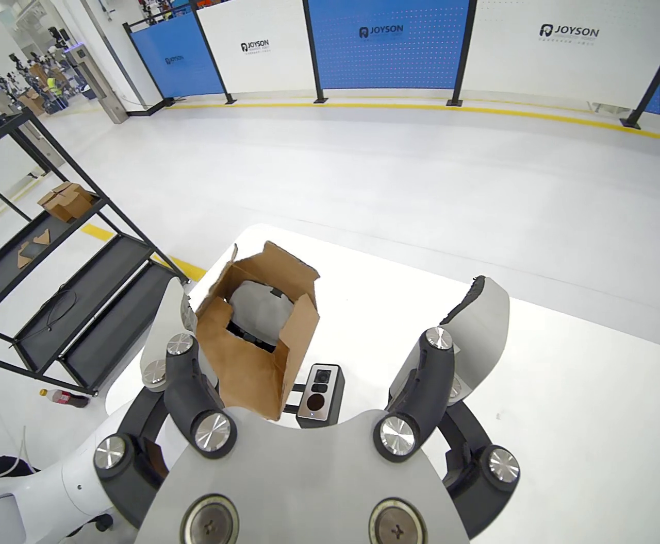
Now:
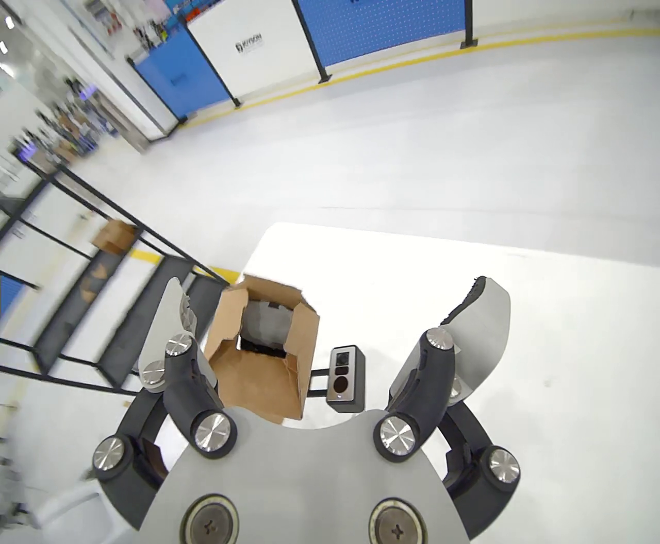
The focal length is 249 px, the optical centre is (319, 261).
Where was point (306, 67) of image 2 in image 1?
[305, 84]
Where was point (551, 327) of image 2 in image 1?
[507, 364]
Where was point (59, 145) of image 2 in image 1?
[24, 93]
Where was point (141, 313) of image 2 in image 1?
[79, 292]
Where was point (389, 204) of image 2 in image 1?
[364, 229]
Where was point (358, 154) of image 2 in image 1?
[342, 176]
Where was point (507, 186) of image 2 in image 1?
[470, 233]
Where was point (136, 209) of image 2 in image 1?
[99, 179]
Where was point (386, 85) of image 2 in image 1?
[378, 120]
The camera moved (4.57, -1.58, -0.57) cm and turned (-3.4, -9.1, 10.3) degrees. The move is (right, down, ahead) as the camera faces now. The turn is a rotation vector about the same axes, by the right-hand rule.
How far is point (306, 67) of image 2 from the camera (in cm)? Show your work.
Same point in image 1: (305, 84)
Lens distortion: too large to triangulate
Depth ≈ 259.8 cm
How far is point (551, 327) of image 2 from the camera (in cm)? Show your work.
Same point in image 1: (507, 364)
Lens distortion: too large to triangulate
Depth ≈ 37.3 cm
